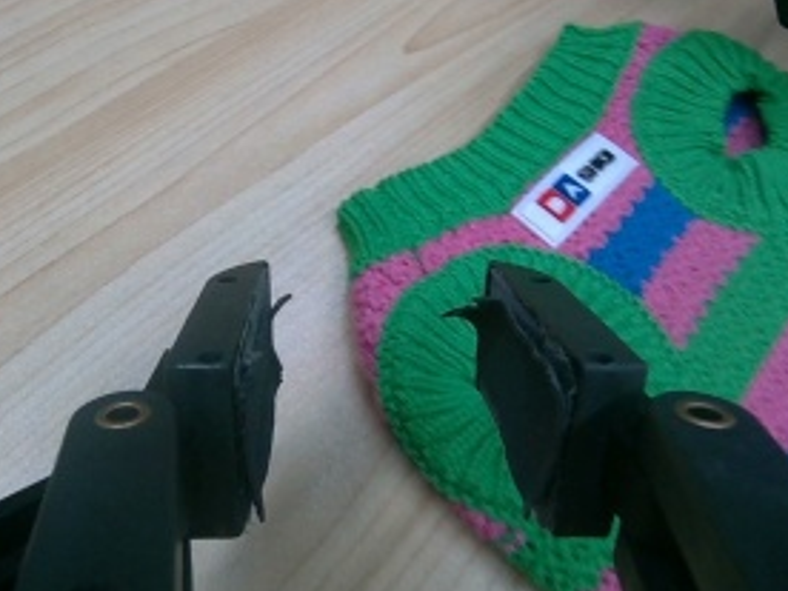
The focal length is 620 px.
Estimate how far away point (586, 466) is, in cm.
7.9
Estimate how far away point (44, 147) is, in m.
0.16
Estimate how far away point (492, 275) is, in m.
0.10
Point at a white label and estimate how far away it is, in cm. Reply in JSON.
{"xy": [555, 206], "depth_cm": 15.5}
